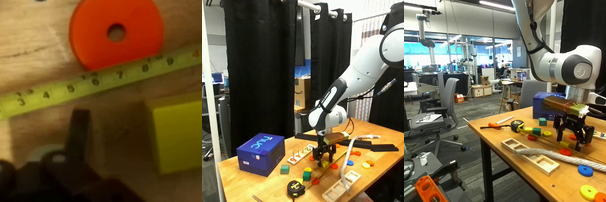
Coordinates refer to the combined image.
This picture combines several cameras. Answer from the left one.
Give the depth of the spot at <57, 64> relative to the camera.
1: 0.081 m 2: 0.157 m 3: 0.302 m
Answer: 2
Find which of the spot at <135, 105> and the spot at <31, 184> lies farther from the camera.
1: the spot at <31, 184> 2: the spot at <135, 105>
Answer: 2
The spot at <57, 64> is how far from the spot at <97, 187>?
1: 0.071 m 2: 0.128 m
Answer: 1
